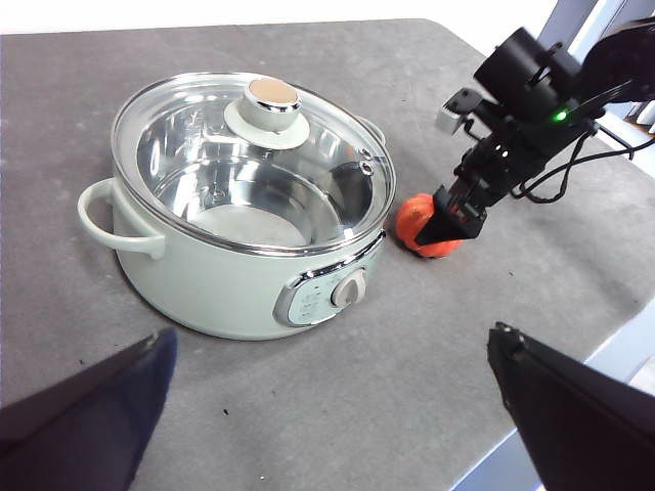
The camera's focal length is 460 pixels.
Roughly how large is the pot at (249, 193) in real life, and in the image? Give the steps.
Real size ≈ 22.7 cm
Edges: (114, 158), (378, 257)
Apparent size = √((378 − 114)² + (257 − 158)²) = 282 px
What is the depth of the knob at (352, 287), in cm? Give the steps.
Real size ≈ 3.5 cm
Edges: (335, 305), (364, 277)
Apparent size = √((364 − 335)² + (305 − 277)²) = 40 px
Depth = focal length × real size / apparent size = 460 × 3.5 / 40 = 40.2 cm
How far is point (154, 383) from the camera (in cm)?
11.4
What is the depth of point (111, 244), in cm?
32.7
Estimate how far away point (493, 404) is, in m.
0.46
